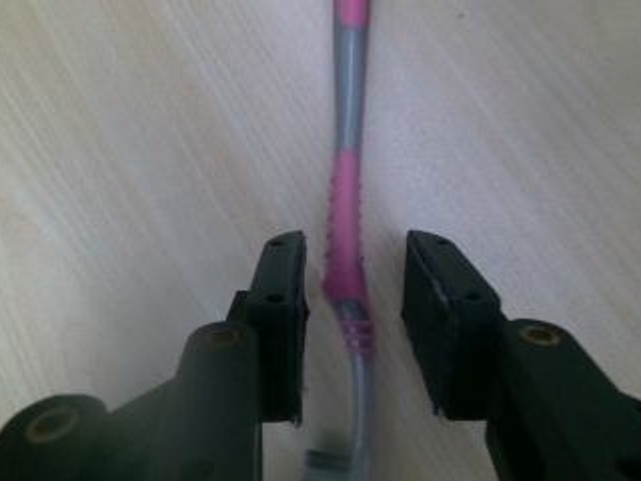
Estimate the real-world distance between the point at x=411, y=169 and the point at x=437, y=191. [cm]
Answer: 0.9cm
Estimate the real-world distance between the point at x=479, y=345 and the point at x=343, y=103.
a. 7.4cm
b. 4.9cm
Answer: a
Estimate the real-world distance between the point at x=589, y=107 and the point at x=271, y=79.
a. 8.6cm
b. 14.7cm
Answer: a
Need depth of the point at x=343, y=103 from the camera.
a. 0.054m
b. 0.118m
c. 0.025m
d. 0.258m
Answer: b
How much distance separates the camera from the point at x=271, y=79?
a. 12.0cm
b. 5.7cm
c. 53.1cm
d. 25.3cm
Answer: a
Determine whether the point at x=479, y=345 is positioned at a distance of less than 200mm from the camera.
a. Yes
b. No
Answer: a
